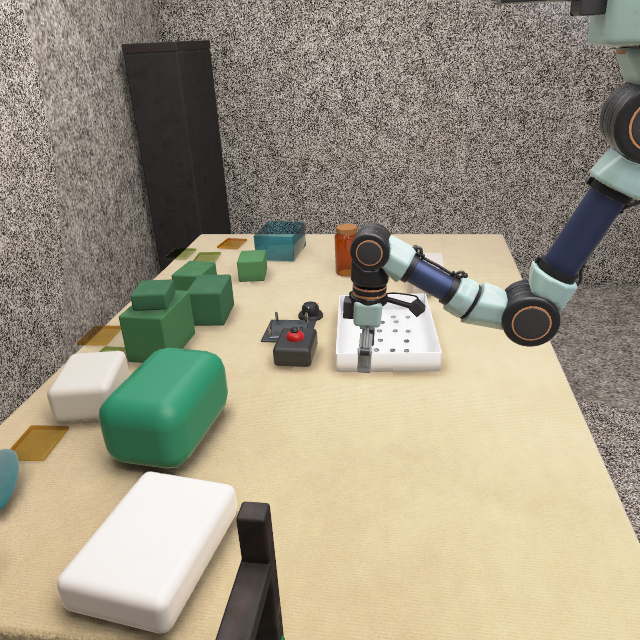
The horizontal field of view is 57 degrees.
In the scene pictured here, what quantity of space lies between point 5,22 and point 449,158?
2716 millimetres

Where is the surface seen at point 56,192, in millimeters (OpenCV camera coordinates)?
(-1280, -619, 2858)

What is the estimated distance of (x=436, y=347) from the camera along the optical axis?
198.3 cm

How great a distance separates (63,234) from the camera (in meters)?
2.92

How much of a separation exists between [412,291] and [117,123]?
6.939 feet

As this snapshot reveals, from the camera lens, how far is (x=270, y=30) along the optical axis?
3.85 metres

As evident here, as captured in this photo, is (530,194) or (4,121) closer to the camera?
(4,121)

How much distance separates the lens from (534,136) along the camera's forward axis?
390.6 centimetres

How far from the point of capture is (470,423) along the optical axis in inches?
64.94

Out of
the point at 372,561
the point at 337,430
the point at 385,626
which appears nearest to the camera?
the point at 385,626

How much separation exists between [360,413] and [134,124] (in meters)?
2.75

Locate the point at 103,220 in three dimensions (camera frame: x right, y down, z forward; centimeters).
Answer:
(-121.6, -55.9, 330.3)

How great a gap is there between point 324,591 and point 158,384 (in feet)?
2.20

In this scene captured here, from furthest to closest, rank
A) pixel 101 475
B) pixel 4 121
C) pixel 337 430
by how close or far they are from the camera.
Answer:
pixel 4 121 > pixel 337 430 > pixel 101 475

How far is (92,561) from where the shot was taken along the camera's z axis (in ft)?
3.78

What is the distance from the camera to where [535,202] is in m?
4.09

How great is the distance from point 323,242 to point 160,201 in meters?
1.23

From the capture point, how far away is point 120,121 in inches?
136.70

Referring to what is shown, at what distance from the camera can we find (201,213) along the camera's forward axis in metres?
3.77

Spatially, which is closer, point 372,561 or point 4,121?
point 372,561

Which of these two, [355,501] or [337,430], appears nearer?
[355,501]

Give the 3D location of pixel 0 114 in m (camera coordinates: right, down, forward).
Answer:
(-1.334, -0.858, 2.457)

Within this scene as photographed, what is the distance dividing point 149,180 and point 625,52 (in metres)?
3.26
